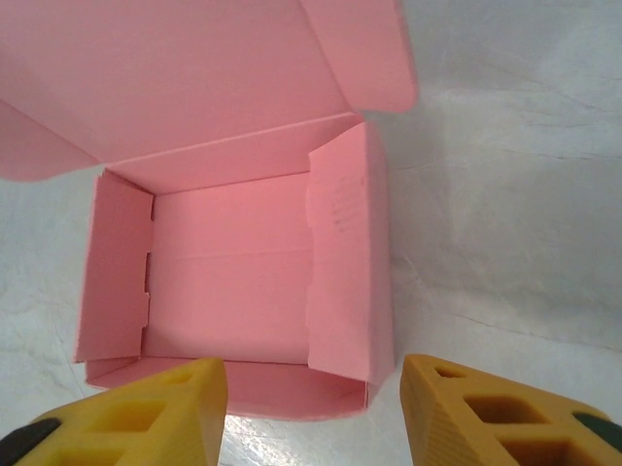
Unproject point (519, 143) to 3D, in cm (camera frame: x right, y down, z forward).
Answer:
(9.4, -4.0, 16.7)

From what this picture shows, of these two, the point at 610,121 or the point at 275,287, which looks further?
the point at 275,287

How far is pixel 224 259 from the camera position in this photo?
0.216m

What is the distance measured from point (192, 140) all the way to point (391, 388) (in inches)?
5.78

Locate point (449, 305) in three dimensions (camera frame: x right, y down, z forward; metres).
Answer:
(0.063, 0.031, 0.167)

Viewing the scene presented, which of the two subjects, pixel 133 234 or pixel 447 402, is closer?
pixel 447 402

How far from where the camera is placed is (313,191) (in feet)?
0.563

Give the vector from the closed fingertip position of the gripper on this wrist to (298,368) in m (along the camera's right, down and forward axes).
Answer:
(-0.005, 0.030, 0.092)

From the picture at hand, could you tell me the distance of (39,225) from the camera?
0.952 feet

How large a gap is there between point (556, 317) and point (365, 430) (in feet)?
0.307

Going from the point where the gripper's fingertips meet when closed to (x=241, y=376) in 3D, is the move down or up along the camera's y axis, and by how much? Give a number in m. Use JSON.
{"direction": "down", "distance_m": 0.034}

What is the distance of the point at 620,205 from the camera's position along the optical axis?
148 millimetres

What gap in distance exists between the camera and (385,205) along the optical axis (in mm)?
174

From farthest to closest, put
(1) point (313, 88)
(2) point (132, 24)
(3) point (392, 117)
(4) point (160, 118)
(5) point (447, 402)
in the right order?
1. (3) point (392, 117)
2. (4) point (160, 118)
3. (1) point (313, 88)
4. (2) point (132, 24)
5. (5) point (447, 402)

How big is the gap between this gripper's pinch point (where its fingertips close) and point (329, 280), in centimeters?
6.5

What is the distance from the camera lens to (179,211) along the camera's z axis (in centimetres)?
23.6

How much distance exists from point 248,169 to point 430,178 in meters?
0.093

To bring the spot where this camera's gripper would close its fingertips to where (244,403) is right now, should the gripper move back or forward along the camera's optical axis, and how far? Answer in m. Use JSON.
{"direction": "forward", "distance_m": 0.067}

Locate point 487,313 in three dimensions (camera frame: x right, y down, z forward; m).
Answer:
(0.076, 0.033, 0.160)

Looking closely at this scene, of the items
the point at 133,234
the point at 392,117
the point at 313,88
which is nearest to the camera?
the point at 313,88

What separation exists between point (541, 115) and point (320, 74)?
102 millimetres

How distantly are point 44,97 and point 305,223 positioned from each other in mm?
126

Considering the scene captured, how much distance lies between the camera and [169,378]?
80mm

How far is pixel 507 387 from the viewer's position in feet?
0.234

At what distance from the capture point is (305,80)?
0.139 meters

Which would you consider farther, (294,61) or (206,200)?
(206,200)
